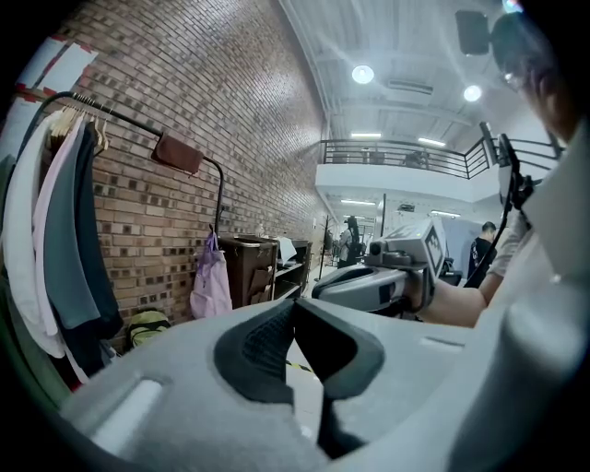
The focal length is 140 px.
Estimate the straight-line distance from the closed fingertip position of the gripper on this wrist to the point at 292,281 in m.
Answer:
1.82

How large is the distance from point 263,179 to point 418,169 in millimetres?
4041

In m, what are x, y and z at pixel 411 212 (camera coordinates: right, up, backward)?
(2.203, 0.387, -2.171)

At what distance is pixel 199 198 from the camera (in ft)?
2.93

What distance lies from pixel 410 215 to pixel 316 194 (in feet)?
7.94

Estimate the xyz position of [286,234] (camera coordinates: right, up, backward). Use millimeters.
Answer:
(-151, -29, -2347)

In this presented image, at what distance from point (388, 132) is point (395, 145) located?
1.70m

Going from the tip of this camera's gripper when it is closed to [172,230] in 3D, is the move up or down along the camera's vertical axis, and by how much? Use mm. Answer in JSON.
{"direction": "up", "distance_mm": 66}

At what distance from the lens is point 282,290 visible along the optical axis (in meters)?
1.51

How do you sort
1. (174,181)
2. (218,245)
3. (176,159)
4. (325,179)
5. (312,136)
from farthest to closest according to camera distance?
(325,179) > (312,136) > (218,245) > (174,181) > (176,159)

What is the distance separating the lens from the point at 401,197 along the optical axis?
3.28m

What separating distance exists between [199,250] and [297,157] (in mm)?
2190

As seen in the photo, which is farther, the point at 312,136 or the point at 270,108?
the point at 312,136

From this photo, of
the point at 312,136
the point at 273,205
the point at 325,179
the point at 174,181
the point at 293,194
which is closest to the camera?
the point at 174,181

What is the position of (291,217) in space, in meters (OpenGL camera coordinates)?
(-0.061, 0.284, -2.480)

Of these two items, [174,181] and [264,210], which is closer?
[174,181]

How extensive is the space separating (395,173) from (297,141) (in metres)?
2.67

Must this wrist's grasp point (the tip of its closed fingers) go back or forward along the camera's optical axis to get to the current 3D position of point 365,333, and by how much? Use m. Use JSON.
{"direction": "back", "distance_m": 0.059}

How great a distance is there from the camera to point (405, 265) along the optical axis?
0.475 feet

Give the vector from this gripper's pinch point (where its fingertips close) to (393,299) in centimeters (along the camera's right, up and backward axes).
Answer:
(10.5, -2.3, -2.2)

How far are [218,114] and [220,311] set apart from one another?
4.732 ft

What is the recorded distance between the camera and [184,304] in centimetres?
82.5

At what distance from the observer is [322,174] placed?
3.55 m

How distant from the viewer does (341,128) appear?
4.44 metres

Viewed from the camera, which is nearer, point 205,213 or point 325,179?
point 205,213

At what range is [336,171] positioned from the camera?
3461mm

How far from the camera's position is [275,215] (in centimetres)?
193.3
